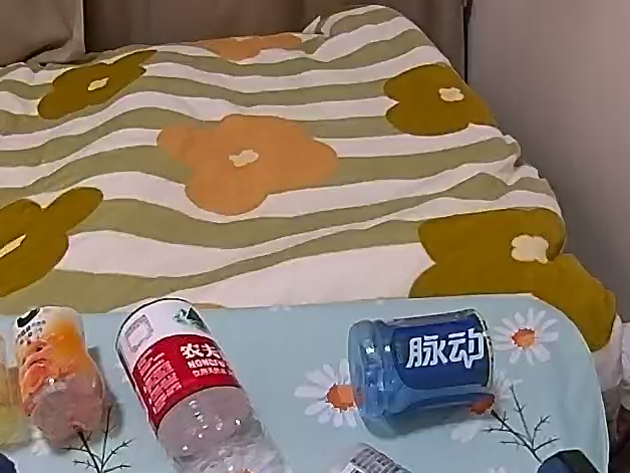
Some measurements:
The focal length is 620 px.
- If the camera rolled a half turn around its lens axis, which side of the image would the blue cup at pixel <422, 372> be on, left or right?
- left
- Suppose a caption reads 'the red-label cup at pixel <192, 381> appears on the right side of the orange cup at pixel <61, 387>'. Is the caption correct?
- yes
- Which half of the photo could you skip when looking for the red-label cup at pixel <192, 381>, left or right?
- right
